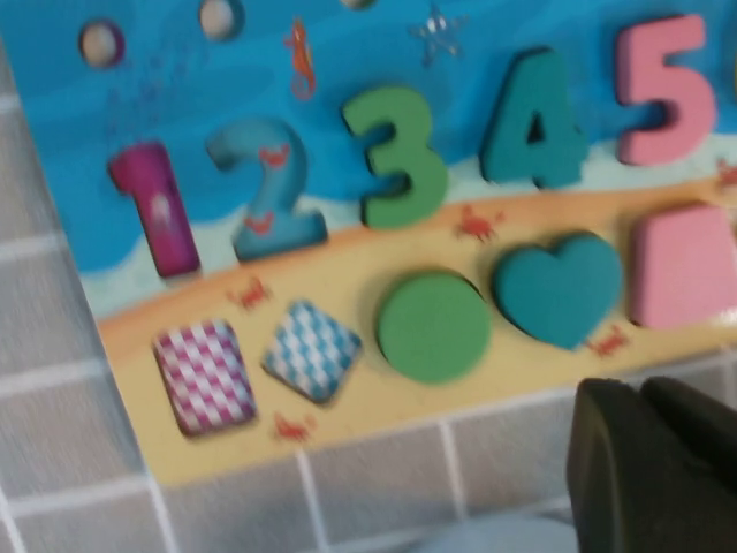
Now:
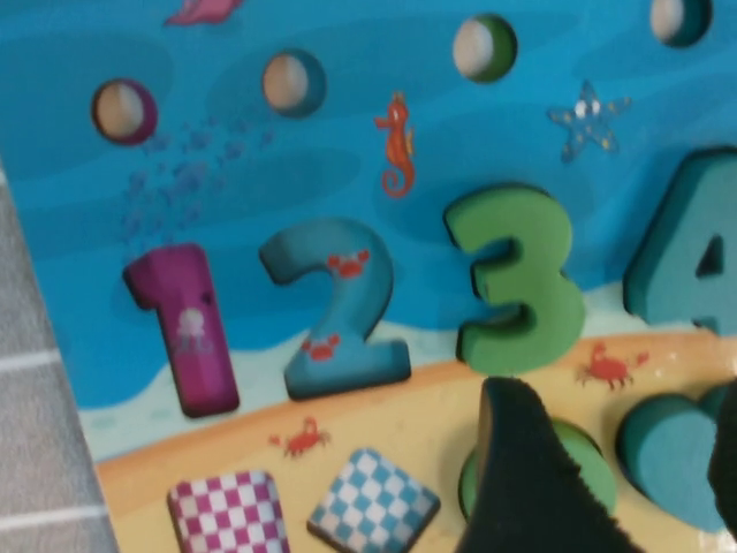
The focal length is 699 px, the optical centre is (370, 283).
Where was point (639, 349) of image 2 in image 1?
[498, 209]
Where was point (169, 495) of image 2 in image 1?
[154, 346]
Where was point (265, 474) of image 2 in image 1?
[226, 325]
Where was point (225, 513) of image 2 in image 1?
[198, 359]
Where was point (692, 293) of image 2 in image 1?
[525, 156]
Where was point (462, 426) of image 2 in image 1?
[372, 279]
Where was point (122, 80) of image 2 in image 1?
[100, 21]
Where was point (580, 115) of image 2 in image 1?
[432, 30]
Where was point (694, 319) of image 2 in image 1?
[534, 179]
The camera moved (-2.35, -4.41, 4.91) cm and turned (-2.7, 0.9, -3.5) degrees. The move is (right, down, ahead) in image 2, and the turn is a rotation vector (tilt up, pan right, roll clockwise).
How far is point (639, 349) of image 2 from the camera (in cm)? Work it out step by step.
Same point in image 1: (498, 209)
Lens distortion: small
Without the rotation = (498, 209) rotated by (2.7, -0.9, 3.5) degrees = (493, 183)
Shift in y = 183 − 349 = -166 px
Pixels from centre = 183 − 283 = -100 px
Depth = (focal length × move down − pixels from centre × move ahead) ÷ shift = (699 × (-4.41) − (-100) × 4.91) ÷ (-166) = (-3082.59 − (-491)) ÷ (-166) = -2591.59 ÷ (-166) = 15.6 cm
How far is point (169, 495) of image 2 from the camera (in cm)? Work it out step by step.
Same point in image 1: (154, 346)
Lens distortion: small
Without the rotation = (154, 346) rotated by (2.7, -0.9, 3.5) degrees = (140, 300)
Shift in y = 300 − 495 = -195 px
Pixels from centre = 300 − 283 = 17 px
Depth = (focal length × move down − pixels from centre × move ahead) ÷ shift = (699 × (-4.41) − 17 × 4.91) ÷ (-195) = (-3082.59 − 83.47) ÷ (-195) = -3166.06 ÷ (-195) = 16.2 cm
